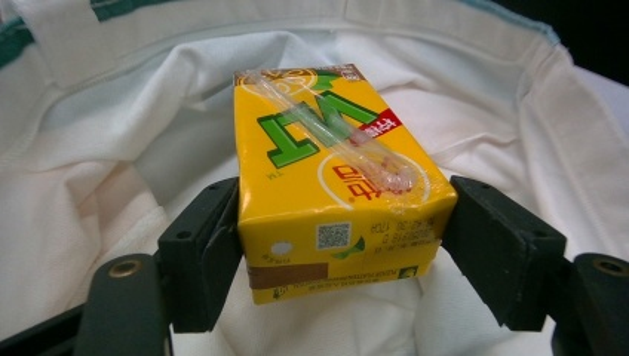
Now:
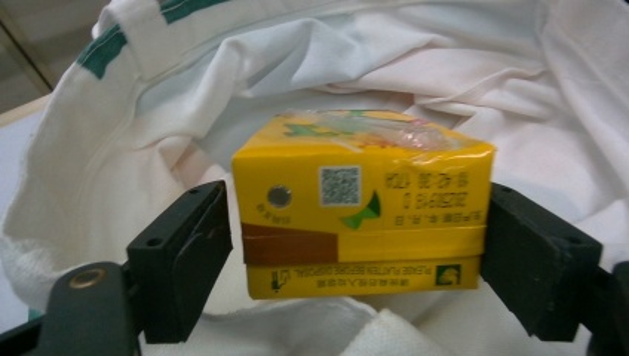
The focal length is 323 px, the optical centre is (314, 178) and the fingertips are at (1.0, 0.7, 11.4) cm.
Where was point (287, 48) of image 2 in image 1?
[253, 62]
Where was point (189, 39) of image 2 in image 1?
[130, 40]
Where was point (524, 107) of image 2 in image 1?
[489, 176]
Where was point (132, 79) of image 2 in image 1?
[41, 86]
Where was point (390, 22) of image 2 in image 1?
[374, 50]
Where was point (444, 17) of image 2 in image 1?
[431, 58]
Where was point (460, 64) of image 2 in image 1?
[437, 115]
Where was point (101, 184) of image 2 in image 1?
out of view
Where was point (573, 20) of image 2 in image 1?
[553, 103]
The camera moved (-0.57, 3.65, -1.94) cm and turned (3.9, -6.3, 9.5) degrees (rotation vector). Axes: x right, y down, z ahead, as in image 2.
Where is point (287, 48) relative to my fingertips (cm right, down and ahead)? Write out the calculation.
Same point in image 1: (253, 62)
Lens distortion: small
Corrected for the turn = (253, 62) rotated by (-3.9, 6.3, -9.5) degrees = (274, 96)
Shift in y = 96 - 48 = 48 px
Pixels from centre = 96 - 178 = -82 px
Depth = (focal length * move down - pixels from centre * move ahead) / shift = (323 * 3.65 - (-82) * (-1.94)) / 48 = (1178.95 - 159.08) / 48 = 1019.87 / 48 = 21.2 cm
Right of the camera = (x - centre x) * depth / focal length = (287 - 314) * 21.2 / 323 = -1.8 cm
Down from the camera = (y - centre y) * depth / focal length = (48 - 178) * 21.2 / 323 = -8.5 cm
From the fingertips = (right, down, depth) - fingertips = (-1.8, -8.5, 21.2) - (1.0, 0.7, 11.4) = (-2.8, -9.2, 9.8) cm
If I closed now, would that point be between the fingertips? no
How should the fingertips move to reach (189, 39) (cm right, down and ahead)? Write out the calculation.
Same point in image 1: (130, 40)
Lens distortion: small
Corrected for the turn = (130, 40) rotated by (-3.9, 6.3, -9.5) degrees = (161, 99)
Shift in y = 99 - 39 = 60 px
Pixels from centre = 99 - 178 = -79 px
Depth = (focal length * move down - pixels from centre * move ahead) / shift = (323 * 3.65 - (-79) * (-1.94)) / 60 = (1178.95 - 153.26) / 60 = 1025.69 / 60 = 17.1 cm
Right of the camera = (x - centre x) * depth / focal length = (189 - 314) * 17.1 / 323 = -6.6 cm
Down from the camera = (y - centre y) * depth / focal length = (39 - 178) * 17.1 / 323 = -7.4 cm
From the fingertips = (right, down, depth) - fingertips = (-6.6, -7.4, 17.1) - (1.0, 0.7, 11.4) = (-7.6, -8.1, 5.7) cm
If I closed now, would that point be between the fingertips? no
